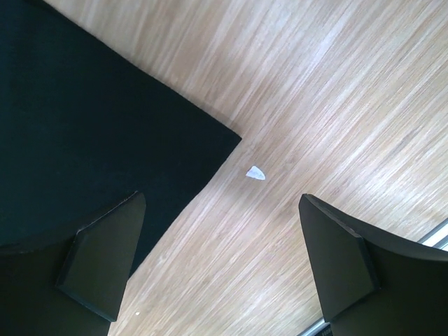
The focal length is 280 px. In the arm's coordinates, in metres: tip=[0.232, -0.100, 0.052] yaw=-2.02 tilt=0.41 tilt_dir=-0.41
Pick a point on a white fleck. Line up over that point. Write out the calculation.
White fleck: at (254, 173)
Where the gripper would land: (221, 166)
Offset right in the picture ≈ 0.023 m
Offset up in the picture ≈ -0.006 m
Picture right, in the arm's axes = (cos(yaw), sin(yaw)) = (cos(-2.02), sin(-2.02)) = (-0.434, -0.901)
Picture up, in the arm's axes = (-sin(yaw), cos(yaw)) = (0.901, -0.434)
Move = offset right · picture right + offset up · picture up = 0.023 · (-0.434, -0.901) + (-0.006) · (0.901, -0.434) = (-0.015, -0.018) m
New position = tip + move = (0.232, -0.100) + (-0.015, -0.018) = (0.217, -0.118) m
Distance to move = √((-0.015)² + (-0.018)²) = 0.023 m
Already lined up (within 0.02 m)? 0.023 ≥ 0.02, so no
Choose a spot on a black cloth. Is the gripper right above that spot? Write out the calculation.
Black cloth: at (94, 131)
Where the gripper would land: (221, 166)
Offset right in the picture ≈ -0.082 m
Offset up in the picture ≈ 0.025 m
Picture right, in the arm's axes = (cos(yaw), sin(yaw)) = (cos(-2.02), sin(-2.02)) = (-0.434, -0.901)
Picture up, in the arm's axes = (-sin(yaw), cos(yaw)) = (0.901, -0.434)
Move = offset right · picture right + offset up · picture up = -0.082 · (-0.434, -0.901) + 0.025 · (0.901, -0.434) = (0.058, 0.063) m
New position = tip + move = (0.232, -0.100) + (0.058, 0.063) = (0.290, -0.037) m
Distance to move = √(0.058² + 0.063²) = 0.086 m
Lined up (within 0.02 m)? 0.086 ≥ 0.02, so no
